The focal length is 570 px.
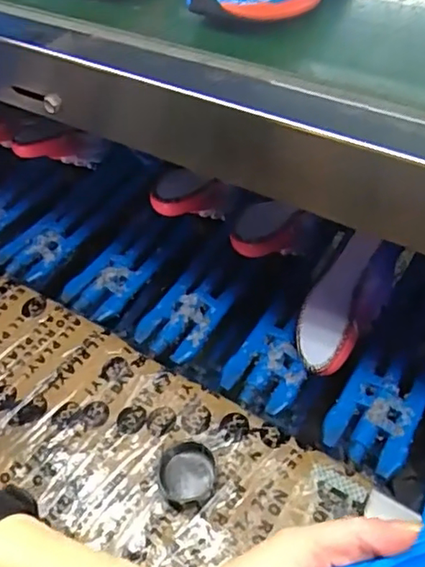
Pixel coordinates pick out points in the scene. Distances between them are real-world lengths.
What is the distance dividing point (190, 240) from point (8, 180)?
1.280ft

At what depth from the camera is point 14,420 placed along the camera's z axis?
2.237 ft

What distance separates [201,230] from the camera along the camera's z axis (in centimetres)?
85.0

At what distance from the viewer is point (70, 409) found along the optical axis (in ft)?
2.250

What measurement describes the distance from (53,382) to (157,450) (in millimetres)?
160

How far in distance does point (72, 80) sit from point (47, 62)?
24 millimetres

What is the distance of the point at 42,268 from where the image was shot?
0.878 meters

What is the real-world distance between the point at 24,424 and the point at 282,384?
299 millimetres

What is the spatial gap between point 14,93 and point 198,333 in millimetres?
373

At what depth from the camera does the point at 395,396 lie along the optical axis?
2.206 ft

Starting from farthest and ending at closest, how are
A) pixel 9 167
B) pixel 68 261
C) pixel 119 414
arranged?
pixel 9 167
pixel 68 261
pixel 119 414

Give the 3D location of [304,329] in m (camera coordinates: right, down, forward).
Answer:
(0.114, 0.057, 0.710)

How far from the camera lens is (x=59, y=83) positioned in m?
0.485

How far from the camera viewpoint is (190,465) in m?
0.607

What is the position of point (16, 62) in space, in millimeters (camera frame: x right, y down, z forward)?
(-175, -197, 500)

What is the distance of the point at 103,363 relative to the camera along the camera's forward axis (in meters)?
0.714

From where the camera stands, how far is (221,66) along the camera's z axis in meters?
0.420

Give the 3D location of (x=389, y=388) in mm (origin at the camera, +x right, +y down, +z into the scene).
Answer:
(210, 123, 678)

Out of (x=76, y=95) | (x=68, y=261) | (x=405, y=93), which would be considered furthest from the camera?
(x=68, y=261)

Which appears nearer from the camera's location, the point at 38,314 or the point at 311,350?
the point at 311,350

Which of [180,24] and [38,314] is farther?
[38,314]

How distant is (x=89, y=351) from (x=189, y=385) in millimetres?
139

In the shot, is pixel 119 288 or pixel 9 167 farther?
pixel 9 167
